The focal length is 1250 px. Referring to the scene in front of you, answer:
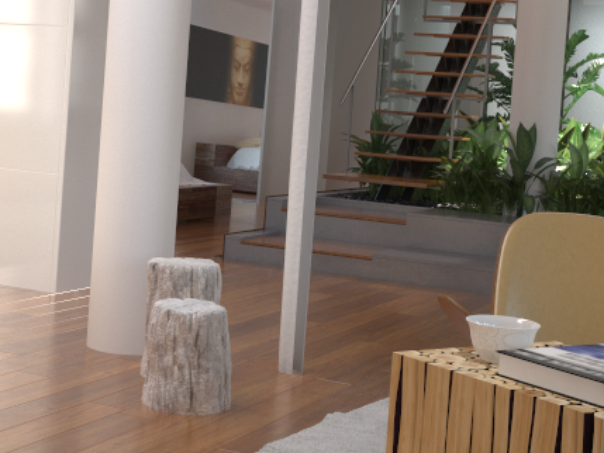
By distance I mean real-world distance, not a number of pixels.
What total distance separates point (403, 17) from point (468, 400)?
339 inches

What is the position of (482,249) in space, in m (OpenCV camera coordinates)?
(1.12, 0.14, 7.95)

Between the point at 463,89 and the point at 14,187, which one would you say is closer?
the point at 14,187

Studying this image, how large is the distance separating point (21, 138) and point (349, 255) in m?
2.33

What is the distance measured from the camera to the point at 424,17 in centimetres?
1063

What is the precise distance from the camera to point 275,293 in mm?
6743

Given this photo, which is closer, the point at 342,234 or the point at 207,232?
the point at 342,234

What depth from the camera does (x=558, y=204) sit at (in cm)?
833

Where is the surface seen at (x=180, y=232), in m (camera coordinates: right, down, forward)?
(-0.90, 0.05, 9.31)

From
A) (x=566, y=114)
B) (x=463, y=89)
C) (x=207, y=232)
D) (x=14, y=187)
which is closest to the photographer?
(x=14, y=187)

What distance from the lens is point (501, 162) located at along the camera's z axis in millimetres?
9535

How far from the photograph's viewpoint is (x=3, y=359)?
15.1 ft

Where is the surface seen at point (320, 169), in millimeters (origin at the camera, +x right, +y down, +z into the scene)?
(186, -594, 12985)

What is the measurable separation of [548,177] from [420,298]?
195 cm

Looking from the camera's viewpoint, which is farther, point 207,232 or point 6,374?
point 207,232

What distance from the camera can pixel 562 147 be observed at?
30.6 ft

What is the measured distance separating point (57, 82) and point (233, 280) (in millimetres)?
1643

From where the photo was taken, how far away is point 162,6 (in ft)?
15.6

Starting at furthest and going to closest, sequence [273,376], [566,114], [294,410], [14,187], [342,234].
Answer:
[566,114], [342,234], [14,187], [273,376], [294,410]

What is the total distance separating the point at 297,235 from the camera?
473 centimetres

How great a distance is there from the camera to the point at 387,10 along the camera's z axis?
1043 cm

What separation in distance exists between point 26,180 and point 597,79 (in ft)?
25.4

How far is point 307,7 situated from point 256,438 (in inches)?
65.8
